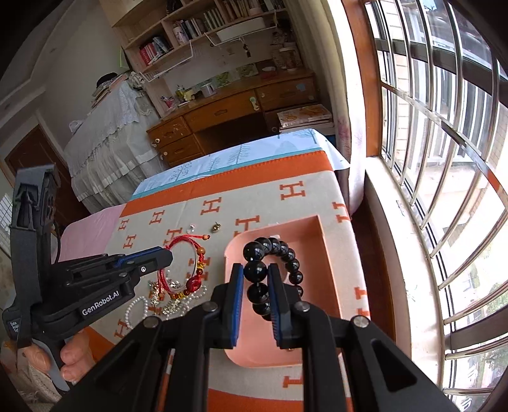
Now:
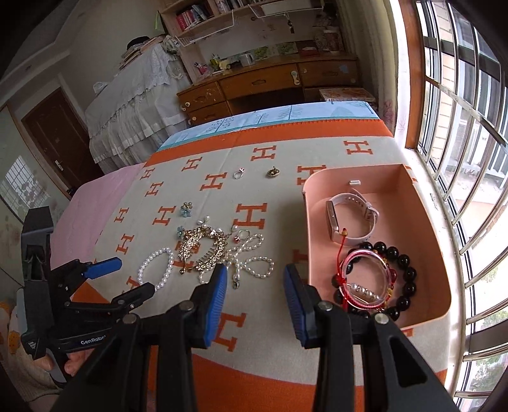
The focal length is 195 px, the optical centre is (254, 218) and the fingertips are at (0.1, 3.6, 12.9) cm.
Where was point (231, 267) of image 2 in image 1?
[185, 312]
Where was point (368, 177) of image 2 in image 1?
[286, 231]
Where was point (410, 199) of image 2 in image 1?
[324, 250]
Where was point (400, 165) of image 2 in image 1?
[316, 216]
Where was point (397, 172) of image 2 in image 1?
[312, 224]
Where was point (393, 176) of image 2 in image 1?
[312, 227]
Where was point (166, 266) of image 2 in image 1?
[143, 311]
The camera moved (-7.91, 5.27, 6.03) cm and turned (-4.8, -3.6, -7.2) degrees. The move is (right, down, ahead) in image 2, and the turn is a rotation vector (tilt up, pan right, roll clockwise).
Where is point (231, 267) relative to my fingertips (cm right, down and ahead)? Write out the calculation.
Same point in image 1: (185, 312)
Lens distortion: too large to triangulate
Estimated depth ~ 22.7 cm
Right of the camera ~ -2.8 cm
Down from the camera ~ 5.9 cm
From the fingertips = (right, down, depth) - fingertips = (-2.8, 5.9, 22.7) - (0.1, 3.6, 12.9) = (-2.9, 2.3, 9.8) cm
Between the fingers? no
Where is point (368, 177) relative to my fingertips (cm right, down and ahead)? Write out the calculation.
Same point in image 1: (286, 231)
Lens distortion: too large to triangulate
Estimated depth ~ 20.4 cm
Right of the camera ~ 13.9 cm
Down from the camera ~ -5.0 cm
From the fingertips = (right, down, depth) - fingertips = (13.9, -5.0, 20.4) - (0.1, 3.6, 12.9) = (13.8, -8.6, 7.5) cm
Between the fingers? no
